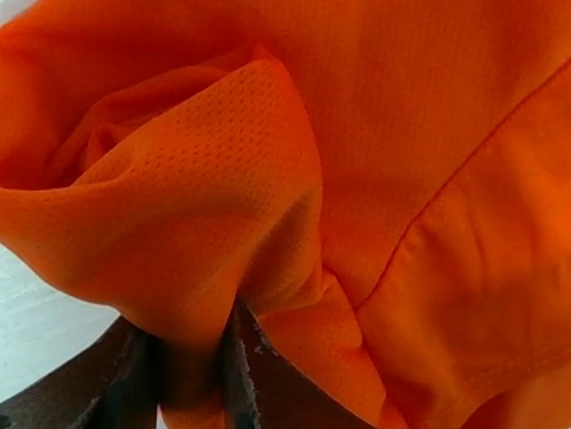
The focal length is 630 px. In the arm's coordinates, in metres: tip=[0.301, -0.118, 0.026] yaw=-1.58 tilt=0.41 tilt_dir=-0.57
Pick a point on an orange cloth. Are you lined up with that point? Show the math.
Orange cloth: at (400, 96)
Where the gripper would land: (193, 310)
Error right in the image ≈ 0.050 m
Error up in the image ≈ 0.046 m
Image right, in the arm's axes = (cos(yaw), sin(yaw)) = (cos(-1.58), sin(-1.58)) = (-0.009, -1.000)
Image up, in the arm's axes = (-sin(yaw), cos(yaw)) = (1.000, -0.009)
Move = error right * image right + error up * image up = 0.050 * (-0.009, -1.000) + 0.046 * (1.000, -0.009) = (0.046, -0.050) m
Goal = tip + move = (0.301, -0.118) + (0.046, -0.050) = (0.347, -0.168) m
Distance to move = sqrt(0.046^2 + (-0.050)^2) = 0.068 m
Lined up (within 0.02 m)? 0.068 >= 0.02, so no
